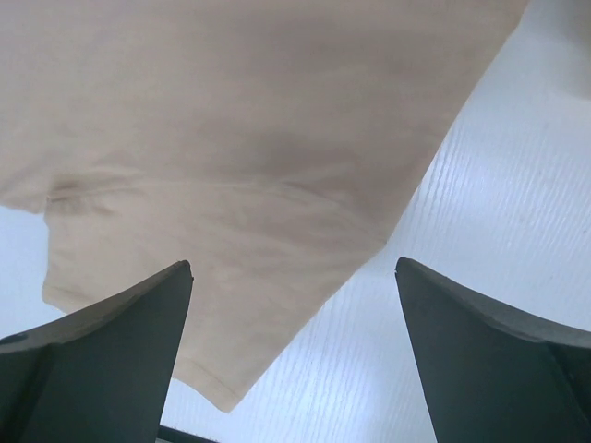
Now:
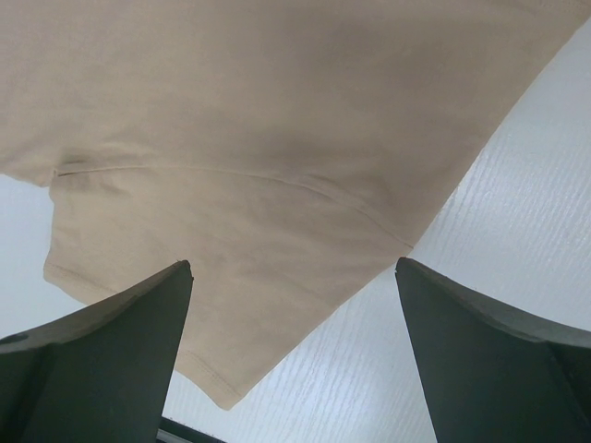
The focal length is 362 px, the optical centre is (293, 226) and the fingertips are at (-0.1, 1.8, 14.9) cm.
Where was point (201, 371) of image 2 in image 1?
[200, 377]
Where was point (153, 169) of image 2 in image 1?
[141, 188]
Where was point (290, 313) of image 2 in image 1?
[279, 313]
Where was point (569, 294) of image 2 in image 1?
[530, 274]
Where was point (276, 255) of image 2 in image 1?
[262, 260]
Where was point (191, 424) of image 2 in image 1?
[194, 431]
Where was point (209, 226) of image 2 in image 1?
[197, 238]
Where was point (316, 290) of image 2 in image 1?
[302, 289]
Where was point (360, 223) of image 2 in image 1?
[336, 224]
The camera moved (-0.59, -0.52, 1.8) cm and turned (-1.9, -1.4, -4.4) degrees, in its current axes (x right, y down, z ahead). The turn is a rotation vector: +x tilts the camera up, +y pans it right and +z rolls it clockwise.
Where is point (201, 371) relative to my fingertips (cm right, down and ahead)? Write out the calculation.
Match in image 1: (200, 377)
Lens distortion: small
With the camera's turn undone = (200, 377) rotated by (1.9, 1.4, 4.4) degrees = (200, 355)
Shift in y = 355 - 371 = -16 px
Pixels from centre = 355 - 226 = 129 px
Depth = (focal length * move down - pixels from centre * move ahead) / shift = (362 * (-0.52) - 129 * 1.8) / (-16) = (-188.24 - 232.2) / (-16) = -420.44 / (-16) = 26.3 cm
Right of the camera = (x - centre x) * depth / focal length = (201 - 293) * 26.3 / 362 = -6.7 cm
Down from the camera = (y - centre y) * depth / focal length = (371 - 226) * 26.3 / 362 = 10.5 cm
From the fingertips = (right, down, depth) - fingertips = (-6.7, 10.5, 26.3) - (-0.1, 1.8, 14.9) = (-6.6, 8.7, 11.4) cm
Between the fingers? no
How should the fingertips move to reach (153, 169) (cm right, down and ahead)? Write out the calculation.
Match in image 1: (141, 188)
Lens distortion: small
With the camera's turn undone = (141, 188) rotated by (1.9, 1.4, 4.4) degrees = (154, 165)
Shift in y = 165 - 169 = -4 px, too small to triangulate
Estimated depth: about 23.4 cm
Right of the camera = (x - centre x) * depth / focal length = (153 - 293) * 23.4 / 362 = -9.0 cm
Down from the camera = (y - centre y) * depth / focal length = (169 - 226) * 23.4 / 362 = -3.7 cm
From the fingertips = (right, down, depth) - fingertips = (-9.0, -3.7, 23.4) - (-0.1, 1.8, 14.9) = (-8.9, -5.5, 8.5) cm
Between the fingers? no
